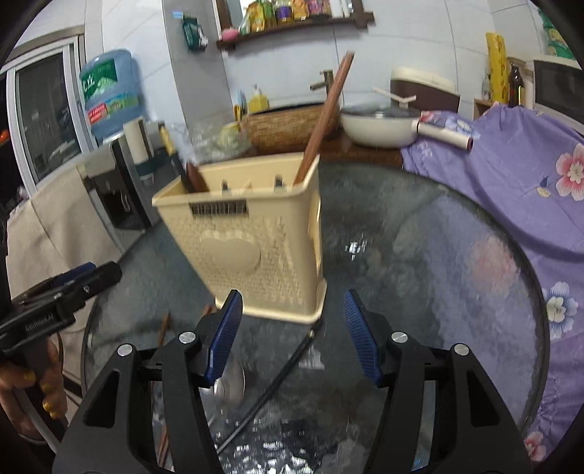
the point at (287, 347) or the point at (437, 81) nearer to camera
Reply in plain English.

Between the point at (287, 347) and the point at (437, 81), the one more in the foreground is the point at (287, 347).

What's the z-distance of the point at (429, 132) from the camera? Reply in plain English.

The image puts the point at (429, 132) at a depth of 20.4 in.

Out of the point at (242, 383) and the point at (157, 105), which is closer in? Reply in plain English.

Comparing how far the point at (242, 383) and the point at (157, 105) are from the camera, the nearer is the point at (242, 383).

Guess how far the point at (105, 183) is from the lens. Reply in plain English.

From where the picture was taken, the point at (105, 183) is about 27.7 in away.

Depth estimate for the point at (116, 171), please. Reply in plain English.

The estimated depth of the point at (116, 171) from the camera is 25.3 in.

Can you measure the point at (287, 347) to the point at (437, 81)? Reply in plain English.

The straight-line distance between the point at (287, 347) and the point at (437, 81) is 38.3 in.

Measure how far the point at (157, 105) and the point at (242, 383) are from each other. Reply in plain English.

The distance from the point at (157, 105) to the point at (242, 383) is 41.2 in.

